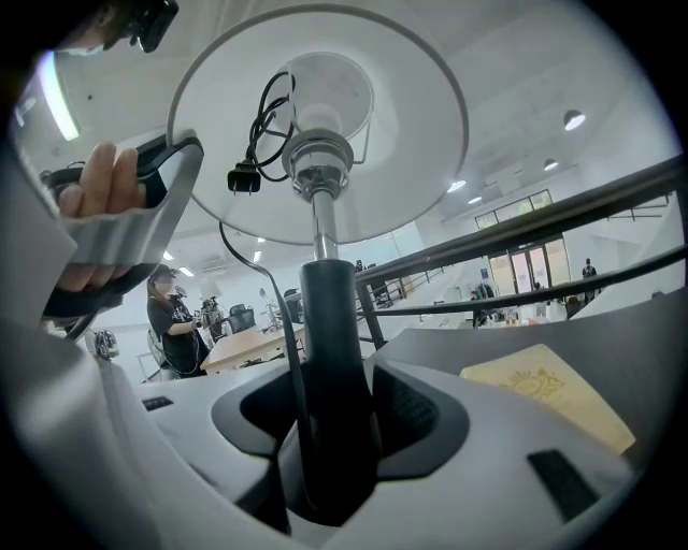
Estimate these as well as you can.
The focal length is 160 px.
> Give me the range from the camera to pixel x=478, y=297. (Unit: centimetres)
Close to 500 centimetres.
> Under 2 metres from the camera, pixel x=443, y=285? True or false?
False.
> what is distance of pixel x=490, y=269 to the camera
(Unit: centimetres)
The depth is 490 centimetres.
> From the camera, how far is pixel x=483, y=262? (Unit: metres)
The camera is 5.09 metres from pixel x=483, y=262.
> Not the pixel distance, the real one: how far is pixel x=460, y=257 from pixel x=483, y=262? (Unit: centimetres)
Best guess: 684 centimetres.
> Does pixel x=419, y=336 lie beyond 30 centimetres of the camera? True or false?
True.
